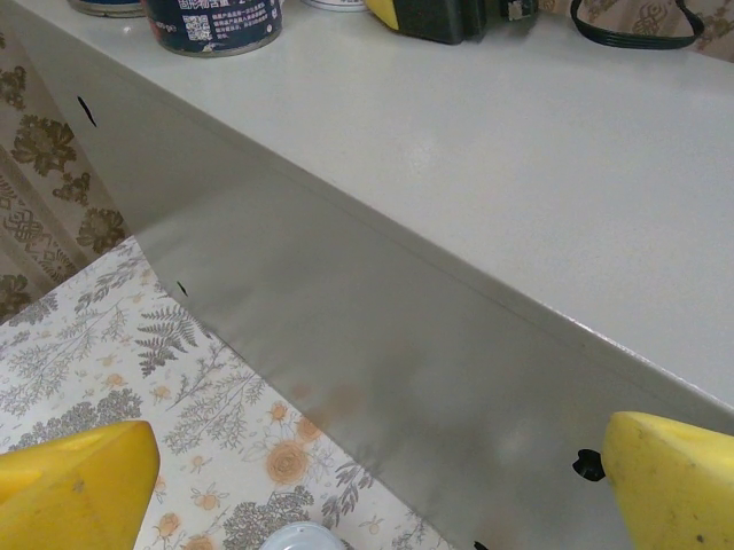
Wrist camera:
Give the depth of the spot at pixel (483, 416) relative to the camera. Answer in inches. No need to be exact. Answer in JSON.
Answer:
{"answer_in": 8}
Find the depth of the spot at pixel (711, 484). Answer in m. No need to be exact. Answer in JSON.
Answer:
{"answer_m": 0.06}
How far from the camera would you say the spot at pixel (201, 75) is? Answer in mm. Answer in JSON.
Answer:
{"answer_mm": 226}
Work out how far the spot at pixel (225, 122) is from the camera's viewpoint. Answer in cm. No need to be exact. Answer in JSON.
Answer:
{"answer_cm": 20}
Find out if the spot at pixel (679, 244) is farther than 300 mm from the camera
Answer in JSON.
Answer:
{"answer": false}
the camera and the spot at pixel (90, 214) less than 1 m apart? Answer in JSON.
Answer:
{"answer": true}
